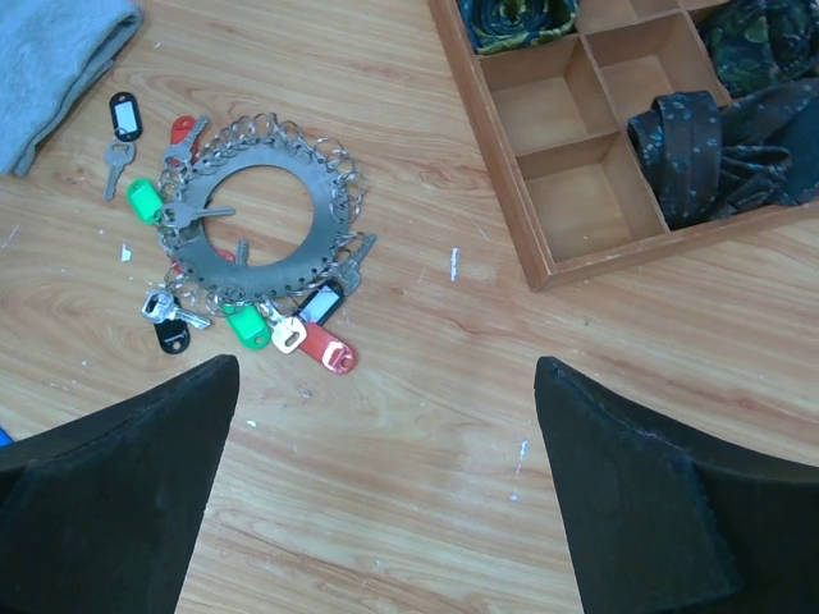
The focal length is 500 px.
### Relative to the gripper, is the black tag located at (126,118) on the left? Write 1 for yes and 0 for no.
1

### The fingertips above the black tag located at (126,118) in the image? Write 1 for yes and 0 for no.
0

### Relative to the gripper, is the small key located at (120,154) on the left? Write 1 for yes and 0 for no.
1

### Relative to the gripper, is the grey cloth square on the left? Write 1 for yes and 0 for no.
1

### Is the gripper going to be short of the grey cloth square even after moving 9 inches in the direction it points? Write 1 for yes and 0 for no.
1

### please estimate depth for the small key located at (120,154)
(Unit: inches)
about 15.8 inches

